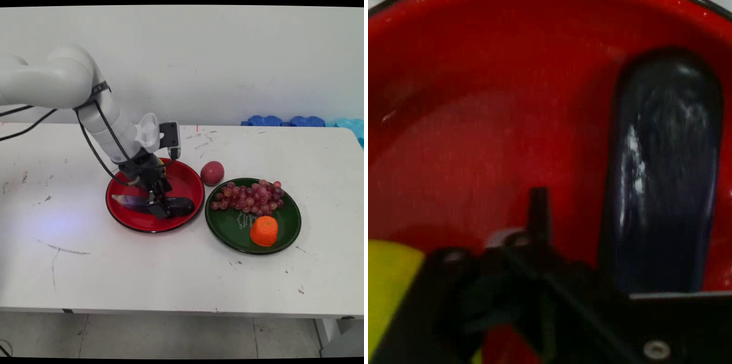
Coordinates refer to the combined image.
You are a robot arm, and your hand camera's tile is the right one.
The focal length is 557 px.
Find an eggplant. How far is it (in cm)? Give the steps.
Position in the image: (665, 171)
Opposite edges: (608, 168), (716, 179)
Span in pixels = √((716 - 608)² + (179 - 168)²) = 109 px
Real span ≈ 3.5 cm
Depth = focal length × real span / span in pixels = 557 × 3.5 / 109 = 17.9 cm
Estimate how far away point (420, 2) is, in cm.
19.2
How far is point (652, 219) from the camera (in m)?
0.179
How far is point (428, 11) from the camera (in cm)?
19.4
